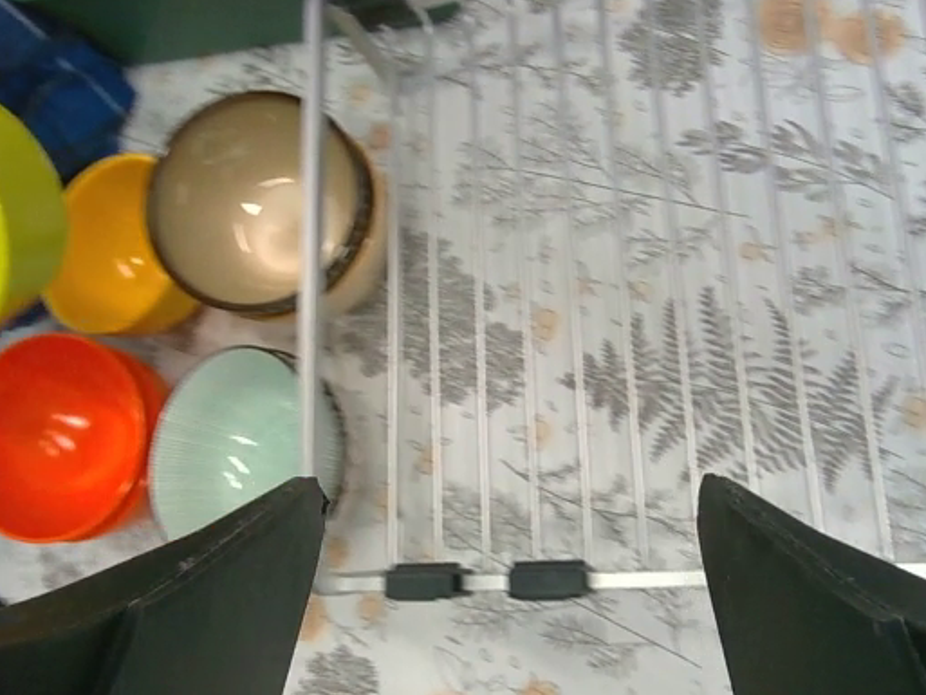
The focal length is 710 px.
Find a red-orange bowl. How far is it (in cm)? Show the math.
Position in the image: (51, 439)
Edge pixels: (50, 334), (50, 542)
Span in the image = 542 - 334 = 208 px
Real span: about 11.2 cm
Depth = focal length * real span / span in the image = 710 * 11.2 / 208 = 38.2 cm
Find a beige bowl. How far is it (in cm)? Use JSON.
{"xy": [228, 179], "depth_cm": 37.9}
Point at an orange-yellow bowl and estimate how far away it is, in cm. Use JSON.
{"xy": [111, 287], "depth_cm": 44.2}
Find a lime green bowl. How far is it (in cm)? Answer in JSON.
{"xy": [2, 228], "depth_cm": 27.0}
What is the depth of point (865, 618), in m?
0.078
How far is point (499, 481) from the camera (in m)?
0.373
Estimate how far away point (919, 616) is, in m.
0.076
